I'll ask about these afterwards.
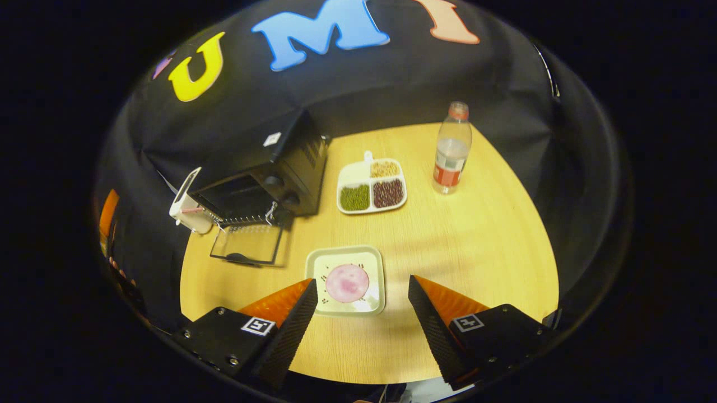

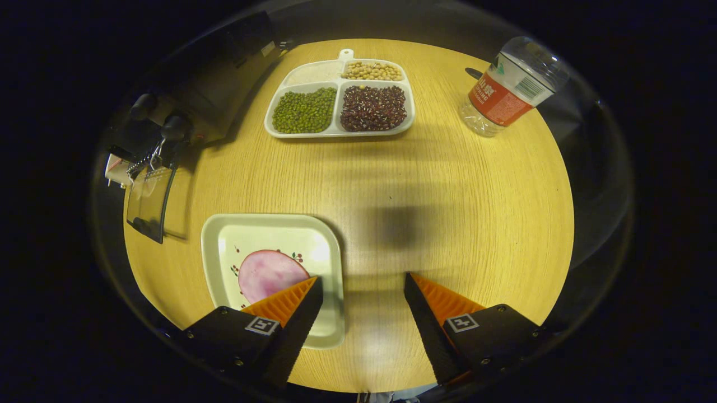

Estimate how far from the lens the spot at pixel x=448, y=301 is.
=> 8.9 cm or so.
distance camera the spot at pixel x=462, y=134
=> Somewhere near 16.1 cm.
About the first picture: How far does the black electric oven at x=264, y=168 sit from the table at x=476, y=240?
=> Straight line: 40.6 cm.
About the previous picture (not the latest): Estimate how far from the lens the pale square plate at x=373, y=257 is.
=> The pale square plate at x=373, y=257 sits about 31.8 cm away.
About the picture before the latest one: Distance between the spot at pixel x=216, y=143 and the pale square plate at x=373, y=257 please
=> I'd say 72.6 cm.
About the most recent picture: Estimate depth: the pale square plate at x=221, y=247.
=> I'd say 14.8 cm.
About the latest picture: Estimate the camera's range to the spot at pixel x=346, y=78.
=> Depth: 16.2 cm.
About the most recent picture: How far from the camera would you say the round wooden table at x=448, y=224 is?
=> Estimated at 14.7 cm.
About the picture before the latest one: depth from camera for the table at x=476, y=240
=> I'd say 28.3 cm.
